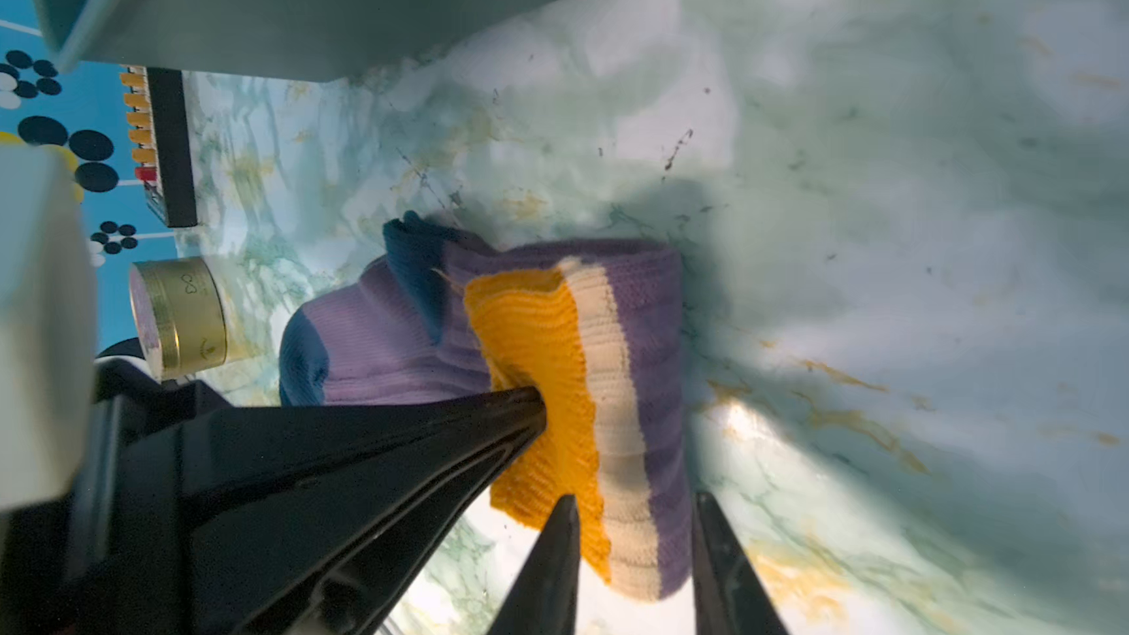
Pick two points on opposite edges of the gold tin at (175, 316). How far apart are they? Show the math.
True size: about 7.1 cm
Opposite edges: (136, 324), (222, 307)
Size in pixels = sqrt((222 - 136)^2 + (324 - 307)^2) = 88 px
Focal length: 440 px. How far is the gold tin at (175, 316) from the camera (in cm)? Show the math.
Depth = focal length * true size / size in pixels = 440 * 7.1 / 88 = 35.5 cm
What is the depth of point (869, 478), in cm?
10.2
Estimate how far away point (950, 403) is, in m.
0.091
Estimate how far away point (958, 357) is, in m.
0.089
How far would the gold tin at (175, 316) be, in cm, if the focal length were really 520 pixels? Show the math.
Depth = focal length * true size / size in pixels = 520 * 7.1 / 88 = 42.0 cm
